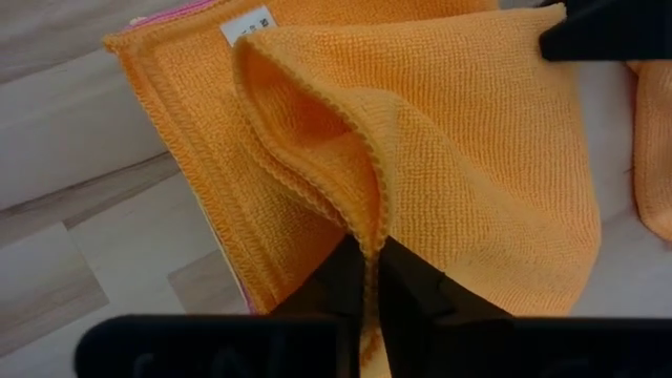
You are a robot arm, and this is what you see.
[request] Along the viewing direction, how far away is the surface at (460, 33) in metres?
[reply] 0.129
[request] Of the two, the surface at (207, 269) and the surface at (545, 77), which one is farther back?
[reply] surface at (207, 269)
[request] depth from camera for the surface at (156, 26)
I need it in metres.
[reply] 0.126
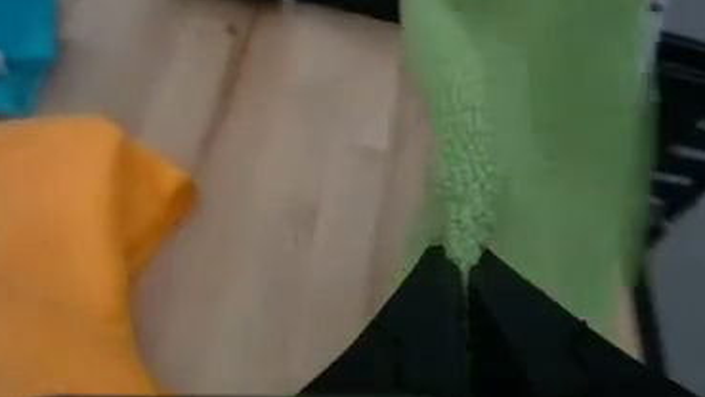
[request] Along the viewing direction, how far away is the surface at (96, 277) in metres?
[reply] 0.364
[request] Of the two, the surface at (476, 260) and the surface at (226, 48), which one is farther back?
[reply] surface at (226, 48)
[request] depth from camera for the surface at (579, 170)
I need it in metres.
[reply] 0.156
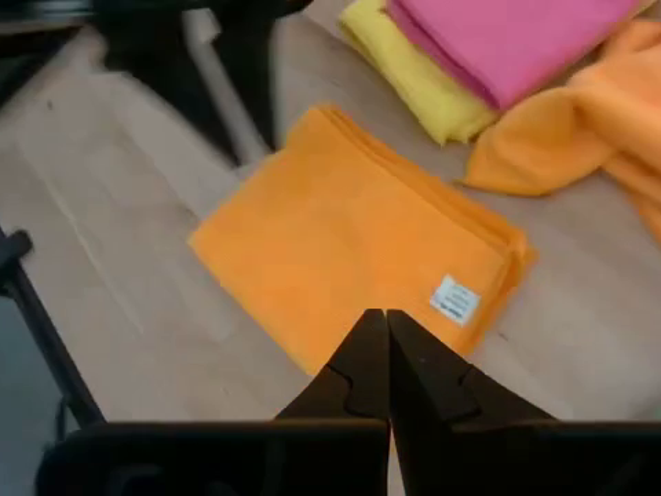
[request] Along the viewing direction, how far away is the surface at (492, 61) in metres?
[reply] 0.286
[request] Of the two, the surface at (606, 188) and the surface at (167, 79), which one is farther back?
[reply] surface at (606, 188)
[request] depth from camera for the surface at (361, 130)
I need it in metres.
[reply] 0.330
